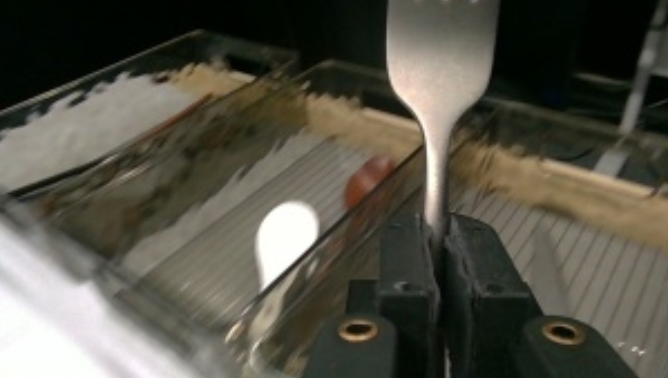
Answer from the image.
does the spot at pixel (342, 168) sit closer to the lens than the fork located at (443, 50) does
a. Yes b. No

b

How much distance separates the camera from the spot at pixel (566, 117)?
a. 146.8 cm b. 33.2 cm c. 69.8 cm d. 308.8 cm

b

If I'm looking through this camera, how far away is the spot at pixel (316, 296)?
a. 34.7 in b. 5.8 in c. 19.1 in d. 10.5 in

d

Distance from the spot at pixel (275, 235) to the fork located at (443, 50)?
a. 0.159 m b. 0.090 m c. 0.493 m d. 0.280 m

d

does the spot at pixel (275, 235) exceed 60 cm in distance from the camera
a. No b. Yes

a

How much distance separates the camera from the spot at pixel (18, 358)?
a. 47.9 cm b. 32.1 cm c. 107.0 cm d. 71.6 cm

b

